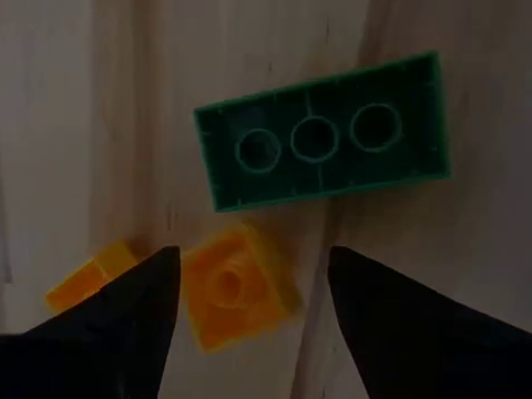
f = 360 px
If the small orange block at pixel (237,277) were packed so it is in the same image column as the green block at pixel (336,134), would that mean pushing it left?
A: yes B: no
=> B
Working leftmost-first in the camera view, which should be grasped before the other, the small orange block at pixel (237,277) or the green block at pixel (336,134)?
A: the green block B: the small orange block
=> B
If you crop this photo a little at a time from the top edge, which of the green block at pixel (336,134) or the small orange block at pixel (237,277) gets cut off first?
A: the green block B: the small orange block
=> A
